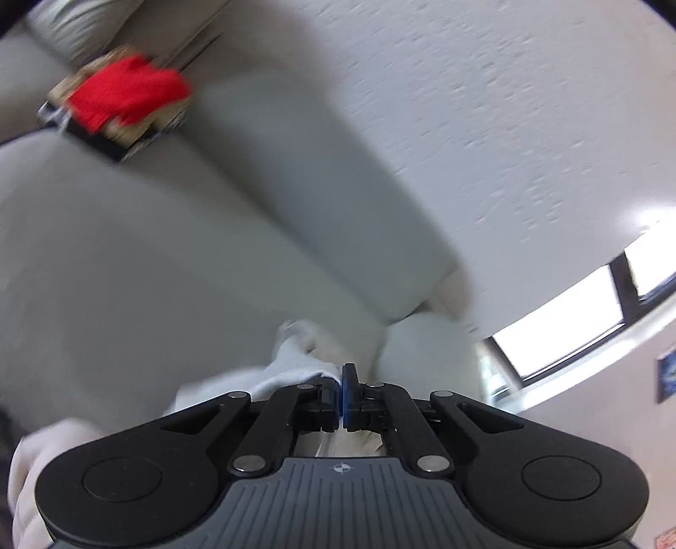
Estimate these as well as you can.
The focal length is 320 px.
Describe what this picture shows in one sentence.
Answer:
A black two-fingered gripper is over pale cloth in front of a grey sofa, with a small pile topped by something red on the seat and bright windows off to the right.
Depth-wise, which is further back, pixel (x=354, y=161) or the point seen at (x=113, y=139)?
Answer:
Pixel (x=354, y=161).
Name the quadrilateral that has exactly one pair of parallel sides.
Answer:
A trapezoid (trapezium in British English)
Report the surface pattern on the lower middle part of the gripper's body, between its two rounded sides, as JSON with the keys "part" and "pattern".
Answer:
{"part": "lower middle of gripper body", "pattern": "parallel ridges"}
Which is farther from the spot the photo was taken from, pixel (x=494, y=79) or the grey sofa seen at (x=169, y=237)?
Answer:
Pixel (x=494, y=79).
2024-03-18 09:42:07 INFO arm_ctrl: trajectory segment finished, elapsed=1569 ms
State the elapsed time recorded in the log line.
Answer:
1569 ms
